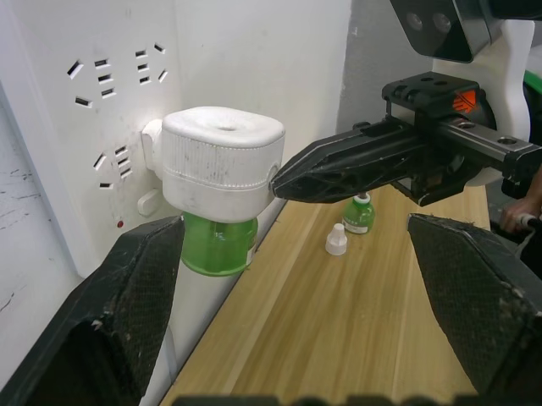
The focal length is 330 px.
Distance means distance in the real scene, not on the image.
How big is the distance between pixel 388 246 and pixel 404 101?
335mm

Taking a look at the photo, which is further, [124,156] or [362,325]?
[362,325]

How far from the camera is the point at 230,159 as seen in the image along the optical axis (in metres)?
0.131

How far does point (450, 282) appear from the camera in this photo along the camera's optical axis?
80 mm

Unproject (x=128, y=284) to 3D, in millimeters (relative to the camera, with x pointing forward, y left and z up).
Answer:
(65, 27, -17)

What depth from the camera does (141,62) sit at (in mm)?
163

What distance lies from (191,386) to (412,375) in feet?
0.690

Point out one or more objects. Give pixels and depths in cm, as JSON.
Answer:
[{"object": "white cap", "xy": [337, 238], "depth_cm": 43.7}, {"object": "small green bottle", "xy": [360, 212], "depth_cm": 46.7}]

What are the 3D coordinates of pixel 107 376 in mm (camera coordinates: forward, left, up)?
(64, 31, -35)

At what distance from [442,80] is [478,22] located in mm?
37

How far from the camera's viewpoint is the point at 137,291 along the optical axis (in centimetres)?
6.8

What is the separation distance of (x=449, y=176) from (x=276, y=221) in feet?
1.139

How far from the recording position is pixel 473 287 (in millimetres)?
71

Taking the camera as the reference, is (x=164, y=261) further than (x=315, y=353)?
No

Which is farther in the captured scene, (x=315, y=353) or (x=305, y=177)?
(x=315, y=353)

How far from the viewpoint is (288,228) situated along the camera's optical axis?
48.3 cm

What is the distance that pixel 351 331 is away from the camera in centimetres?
35.5

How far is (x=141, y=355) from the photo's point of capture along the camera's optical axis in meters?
0.070
